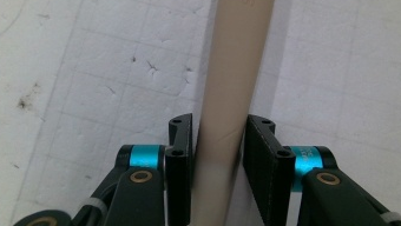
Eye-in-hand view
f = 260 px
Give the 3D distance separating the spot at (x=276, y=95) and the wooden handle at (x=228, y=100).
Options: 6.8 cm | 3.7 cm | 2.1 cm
3.7 cm
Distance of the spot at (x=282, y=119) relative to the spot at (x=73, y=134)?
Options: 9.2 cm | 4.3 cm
9.2 cm
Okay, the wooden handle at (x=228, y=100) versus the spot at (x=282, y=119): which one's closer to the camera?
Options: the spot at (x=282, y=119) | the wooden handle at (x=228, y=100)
the wooden handle at (x=228, y=100)
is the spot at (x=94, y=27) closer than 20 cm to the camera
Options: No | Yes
Yes
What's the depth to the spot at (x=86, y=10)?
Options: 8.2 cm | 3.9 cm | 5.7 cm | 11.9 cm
11.9 cm
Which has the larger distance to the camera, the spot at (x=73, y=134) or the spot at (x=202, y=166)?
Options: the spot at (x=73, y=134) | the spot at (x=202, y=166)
the spot at (x=73, y=134)
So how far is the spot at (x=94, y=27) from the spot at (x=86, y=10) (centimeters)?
1.0 cm
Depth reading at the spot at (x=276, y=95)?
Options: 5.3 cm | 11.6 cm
11.6 cm
